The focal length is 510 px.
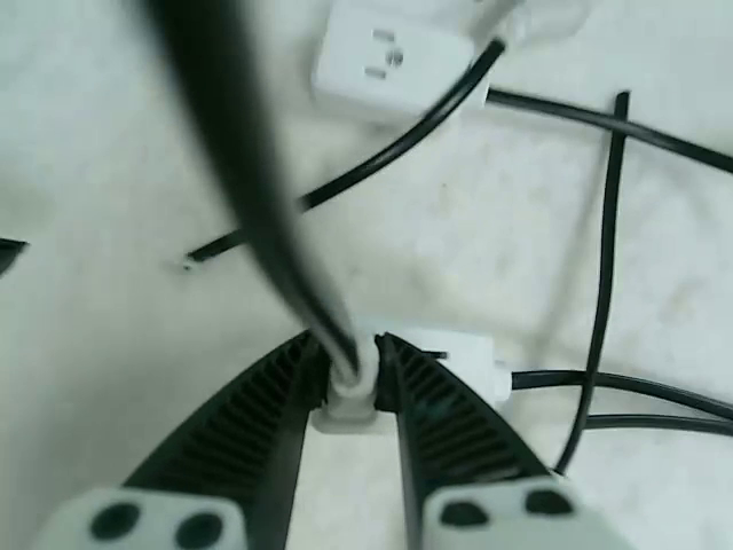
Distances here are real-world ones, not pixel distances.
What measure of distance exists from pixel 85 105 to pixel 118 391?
93 millimetres

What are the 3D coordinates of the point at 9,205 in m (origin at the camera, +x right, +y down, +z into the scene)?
(-0.118, -0.022, 0.166)

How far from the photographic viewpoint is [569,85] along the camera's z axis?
0.177 m

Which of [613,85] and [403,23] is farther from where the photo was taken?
[613,85]

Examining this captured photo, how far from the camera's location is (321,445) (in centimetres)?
16.6

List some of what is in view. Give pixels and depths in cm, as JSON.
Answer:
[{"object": "white outlet socket", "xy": [389, 55], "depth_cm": 15.6}, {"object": "white plug", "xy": [353, 390], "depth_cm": 12.5}]

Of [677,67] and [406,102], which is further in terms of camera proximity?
[677,67]

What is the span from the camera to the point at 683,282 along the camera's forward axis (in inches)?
6.92

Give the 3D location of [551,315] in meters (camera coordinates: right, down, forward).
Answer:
(0.058, 0.013, 0.173)

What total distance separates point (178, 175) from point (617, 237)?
148mm

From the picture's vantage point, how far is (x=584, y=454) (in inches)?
6.72

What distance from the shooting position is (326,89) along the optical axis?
0.523ft

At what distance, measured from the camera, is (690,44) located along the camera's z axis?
18.0 cm

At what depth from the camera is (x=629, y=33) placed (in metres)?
0.179

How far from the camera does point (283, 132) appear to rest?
6.47 inches

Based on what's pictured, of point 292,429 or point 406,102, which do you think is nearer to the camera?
point 292,429

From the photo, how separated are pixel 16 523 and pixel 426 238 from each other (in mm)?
157

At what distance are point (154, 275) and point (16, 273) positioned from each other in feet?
0.141
